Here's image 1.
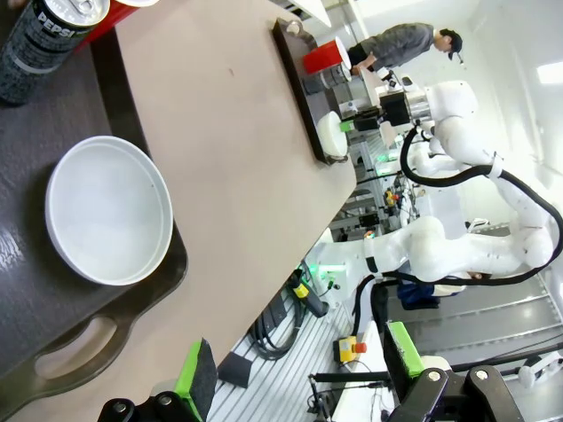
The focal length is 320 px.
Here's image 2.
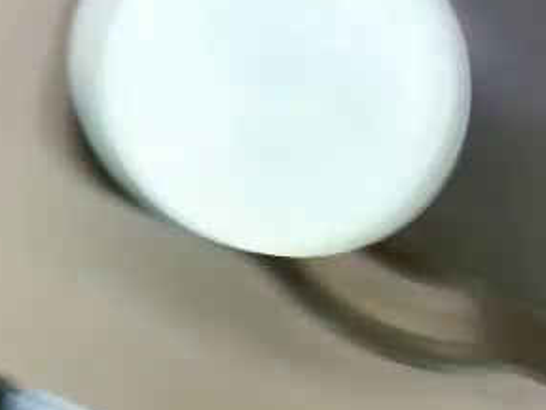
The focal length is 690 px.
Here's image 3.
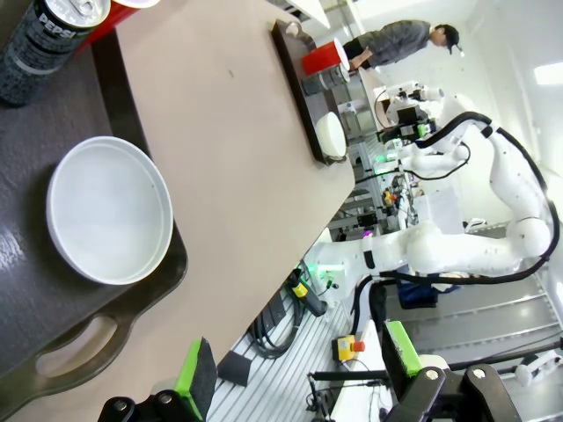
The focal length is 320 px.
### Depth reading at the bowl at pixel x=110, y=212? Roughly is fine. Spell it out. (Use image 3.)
ten inches

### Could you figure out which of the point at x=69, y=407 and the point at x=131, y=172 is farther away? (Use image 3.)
the point at x=131, y=172

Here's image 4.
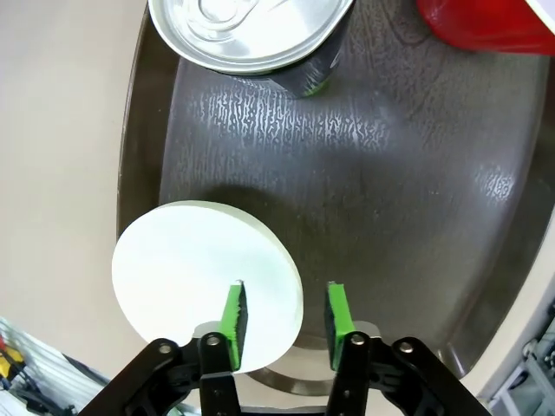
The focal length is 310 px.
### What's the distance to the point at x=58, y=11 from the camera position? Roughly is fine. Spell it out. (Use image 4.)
six inches

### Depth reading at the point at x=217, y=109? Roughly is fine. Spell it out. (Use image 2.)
seven inches

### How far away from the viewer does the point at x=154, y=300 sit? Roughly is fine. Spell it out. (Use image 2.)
twelve inches

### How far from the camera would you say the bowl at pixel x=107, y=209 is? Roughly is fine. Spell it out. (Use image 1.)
ten inches

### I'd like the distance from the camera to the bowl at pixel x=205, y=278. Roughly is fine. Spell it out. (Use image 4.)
six inches

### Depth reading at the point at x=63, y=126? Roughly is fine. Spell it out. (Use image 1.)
nine inches

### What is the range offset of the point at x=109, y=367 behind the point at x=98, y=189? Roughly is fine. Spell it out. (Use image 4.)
three inches

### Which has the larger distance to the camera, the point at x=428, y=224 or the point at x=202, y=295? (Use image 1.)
the point at x=428, y=224

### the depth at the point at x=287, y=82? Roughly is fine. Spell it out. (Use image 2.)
seven inches

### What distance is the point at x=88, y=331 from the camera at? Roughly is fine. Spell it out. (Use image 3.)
nine inches

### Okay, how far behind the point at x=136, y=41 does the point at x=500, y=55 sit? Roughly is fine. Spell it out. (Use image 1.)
one hundred nine inches

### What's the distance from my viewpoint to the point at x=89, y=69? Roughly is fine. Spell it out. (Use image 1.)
eleven inches

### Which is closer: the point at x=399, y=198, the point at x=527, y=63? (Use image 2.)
the point at x=399, y=198

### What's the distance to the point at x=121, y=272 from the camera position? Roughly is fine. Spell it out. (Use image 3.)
ten inches

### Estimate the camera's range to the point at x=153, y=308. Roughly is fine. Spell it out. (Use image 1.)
twelve inches

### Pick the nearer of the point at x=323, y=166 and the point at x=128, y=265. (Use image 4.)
the point at x=128, y=265

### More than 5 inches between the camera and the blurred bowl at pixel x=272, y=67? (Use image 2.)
yes

